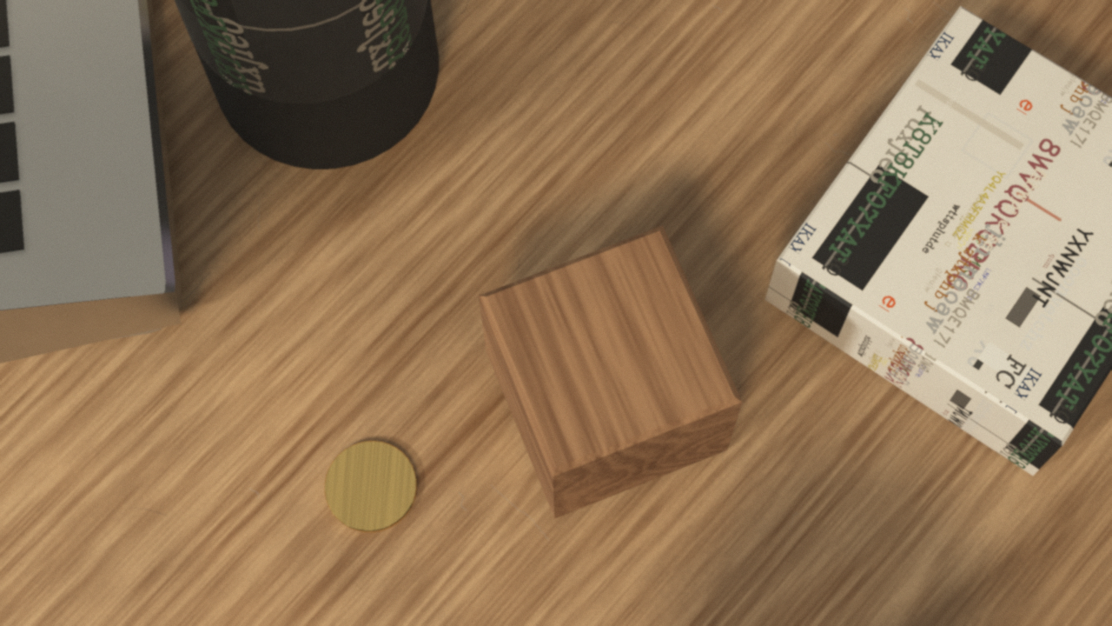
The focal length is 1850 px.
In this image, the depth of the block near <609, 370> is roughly 41.3 centimeters.
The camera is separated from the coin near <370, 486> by 45.0 centimeters.
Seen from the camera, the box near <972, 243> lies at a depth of 43.9 centimeters.
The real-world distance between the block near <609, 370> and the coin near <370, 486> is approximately 7.4 centimeters.
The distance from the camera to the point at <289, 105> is 44.3 centimeters.
